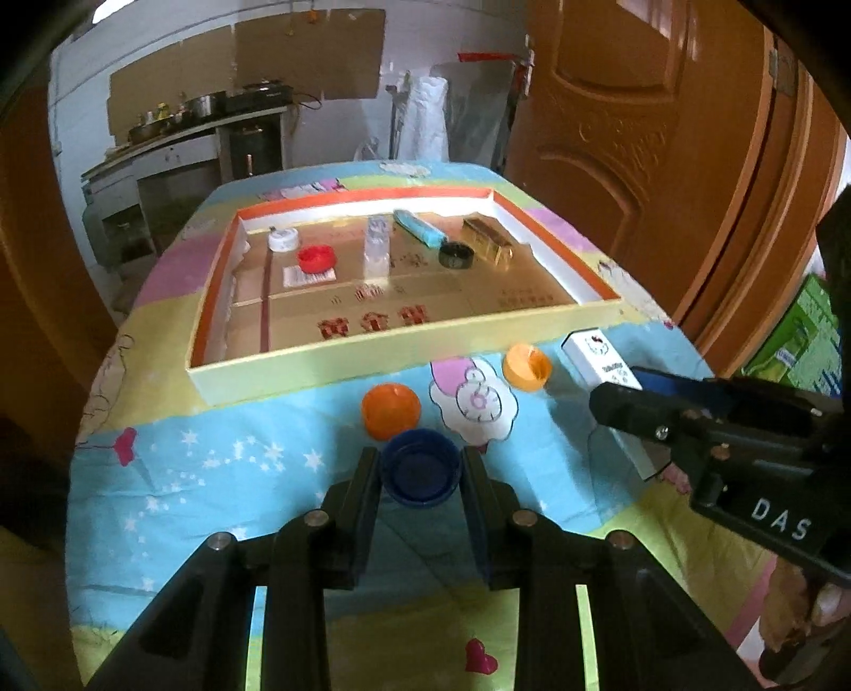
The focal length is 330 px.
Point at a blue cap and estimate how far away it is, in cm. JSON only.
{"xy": [419, 470], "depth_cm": 12.1}
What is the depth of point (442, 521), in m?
0.138
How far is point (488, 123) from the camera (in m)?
1.158
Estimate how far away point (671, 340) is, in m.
0.250
